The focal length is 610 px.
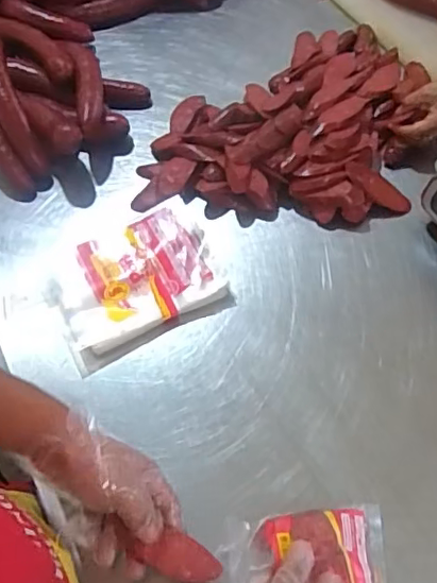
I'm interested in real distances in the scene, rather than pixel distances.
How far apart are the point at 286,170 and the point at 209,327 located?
0.26 meters

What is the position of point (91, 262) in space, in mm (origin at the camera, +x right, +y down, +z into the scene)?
(-163, -38, 786)

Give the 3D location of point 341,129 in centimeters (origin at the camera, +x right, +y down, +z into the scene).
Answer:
(17.5, -23.0, 84.8)

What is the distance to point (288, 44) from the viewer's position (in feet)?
3.43

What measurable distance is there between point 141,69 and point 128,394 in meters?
0.58

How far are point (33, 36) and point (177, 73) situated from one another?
0.766 ft

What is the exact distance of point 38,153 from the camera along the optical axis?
87.7 cm

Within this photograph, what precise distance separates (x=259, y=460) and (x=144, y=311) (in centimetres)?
22.5

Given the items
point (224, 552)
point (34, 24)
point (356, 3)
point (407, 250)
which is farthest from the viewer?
point (356, 3)

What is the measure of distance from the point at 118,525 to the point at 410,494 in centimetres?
30.8

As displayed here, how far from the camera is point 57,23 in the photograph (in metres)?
1.00

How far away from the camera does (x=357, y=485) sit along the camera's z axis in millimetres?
654

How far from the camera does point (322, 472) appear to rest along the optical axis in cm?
66.5

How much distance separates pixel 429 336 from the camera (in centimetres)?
74.8

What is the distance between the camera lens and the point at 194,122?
920 mm

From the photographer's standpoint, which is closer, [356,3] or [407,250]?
[407,250]

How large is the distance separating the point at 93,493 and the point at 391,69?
0.79 meters

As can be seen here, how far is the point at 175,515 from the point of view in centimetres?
61.0

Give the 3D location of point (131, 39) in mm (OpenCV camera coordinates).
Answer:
(-152, -442, 1056)

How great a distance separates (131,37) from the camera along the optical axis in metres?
1.06

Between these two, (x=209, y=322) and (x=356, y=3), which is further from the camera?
(x=356, y=3)

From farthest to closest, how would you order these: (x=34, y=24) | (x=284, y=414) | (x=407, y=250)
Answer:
(x=34, y=24) > (x=407, y=250) > (x=284, y=414)

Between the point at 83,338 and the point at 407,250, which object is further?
the point at 407,250
